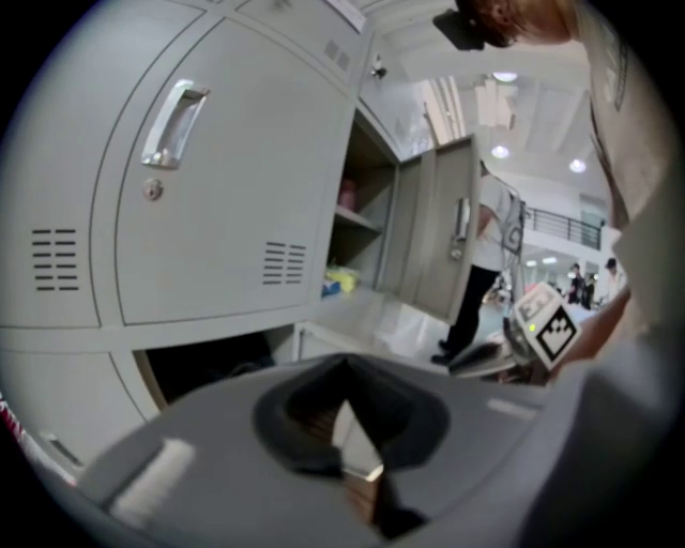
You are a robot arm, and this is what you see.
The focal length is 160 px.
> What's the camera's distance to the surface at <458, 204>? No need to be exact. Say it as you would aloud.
twenty-eight centimetres
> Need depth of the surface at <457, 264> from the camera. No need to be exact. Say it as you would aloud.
twenty-eight centimetres
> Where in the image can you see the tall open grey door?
<443, 231>
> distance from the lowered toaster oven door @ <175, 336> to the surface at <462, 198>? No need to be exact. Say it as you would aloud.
no lowered toaster oven door in this image
